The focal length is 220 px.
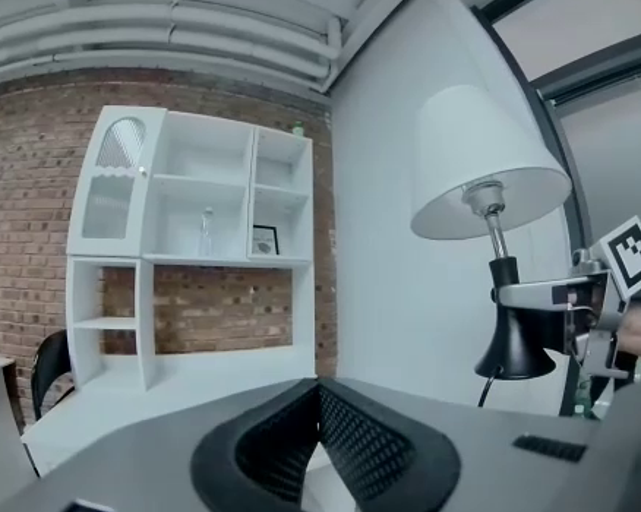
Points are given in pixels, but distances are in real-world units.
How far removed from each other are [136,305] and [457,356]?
3.770 feet

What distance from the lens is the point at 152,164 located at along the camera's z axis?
69.7 centimetres

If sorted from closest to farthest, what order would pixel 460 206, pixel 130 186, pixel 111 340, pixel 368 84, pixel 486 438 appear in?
pixel 486 438 < pixel 460 206 < pixel 130 186 < pixel 111 340 < pixel 368 84

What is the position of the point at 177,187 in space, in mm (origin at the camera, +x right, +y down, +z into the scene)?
(-605, -296, 819)

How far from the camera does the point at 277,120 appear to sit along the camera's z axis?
52.50 inches

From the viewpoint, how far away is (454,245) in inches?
28.65

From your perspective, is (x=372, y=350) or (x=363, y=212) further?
(x=363, y=212)

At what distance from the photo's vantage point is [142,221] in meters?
0.660

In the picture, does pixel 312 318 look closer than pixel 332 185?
Yes

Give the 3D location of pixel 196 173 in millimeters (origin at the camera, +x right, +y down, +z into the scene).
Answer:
(-627, -429, 1001)

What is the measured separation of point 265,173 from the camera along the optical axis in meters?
1.171

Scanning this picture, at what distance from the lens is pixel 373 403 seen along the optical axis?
79 millimetres

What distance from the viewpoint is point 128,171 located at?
64.4cm

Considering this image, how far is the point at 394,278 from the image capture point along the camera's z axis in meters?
0.973

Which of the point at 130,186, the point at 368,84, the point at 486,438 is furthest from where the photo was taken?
the point at 368,84

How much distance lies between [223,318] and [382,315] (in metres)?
0.796

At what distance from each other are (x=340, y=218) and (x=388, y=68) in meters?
0.938

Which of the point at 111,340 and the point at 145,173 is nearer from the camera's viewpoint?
the point at 145,173

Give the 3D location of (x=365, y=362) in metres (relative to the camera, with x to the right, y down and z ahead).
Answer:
(0.240, 0.561, 1.091)

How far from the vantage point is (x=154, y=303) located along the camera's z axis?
88.9cm

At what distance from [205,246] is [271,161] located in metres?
0.628

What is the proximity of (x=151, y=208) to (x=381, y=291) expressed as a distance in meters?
1.083

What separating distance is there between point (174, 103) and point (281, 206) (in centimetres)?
95.1
